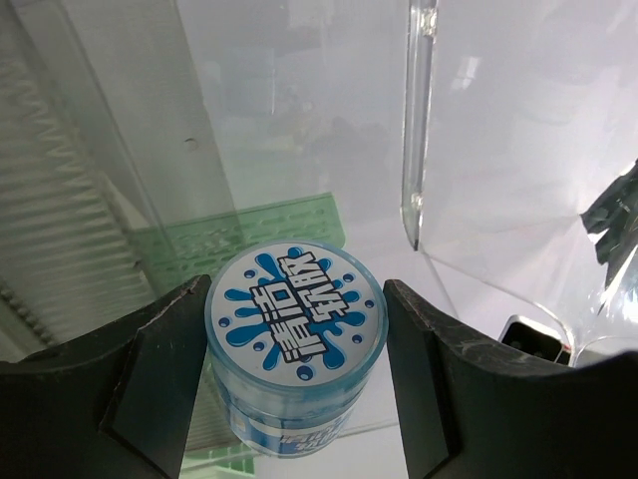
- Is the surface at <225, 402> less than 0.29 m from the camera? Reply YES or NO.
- YES.
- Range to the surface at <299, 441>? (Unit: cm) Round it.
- About 14 cm.
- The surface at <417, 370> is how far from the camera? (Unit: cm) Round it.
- About 10 cm.
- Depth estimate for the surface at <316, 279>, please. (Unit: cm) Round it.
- About 15 cm.
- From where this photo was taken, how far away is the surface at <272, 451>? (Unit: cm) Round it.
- About 14 cm.
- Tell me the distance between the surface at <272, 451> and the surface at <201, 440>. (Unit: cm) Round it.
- About 11 cm.
